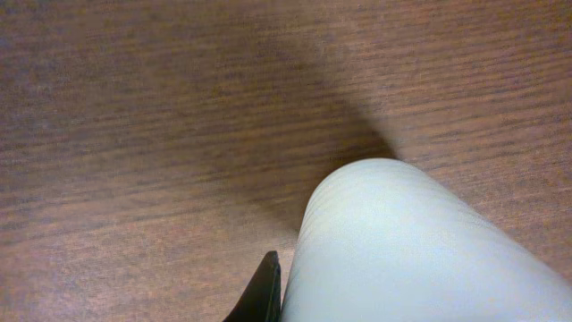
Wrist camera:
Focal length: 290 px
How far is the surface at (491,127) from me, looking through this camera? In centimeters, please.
13.4cm.

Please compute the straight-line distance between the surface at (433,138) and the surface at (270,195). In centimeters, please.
7.9cm.

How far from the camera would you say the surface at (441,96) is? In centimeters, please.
12.9cm.

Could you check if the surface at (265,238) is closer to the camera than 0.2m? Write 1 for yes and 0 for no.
1

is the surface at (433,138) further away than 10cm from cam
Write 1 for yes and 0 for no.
1

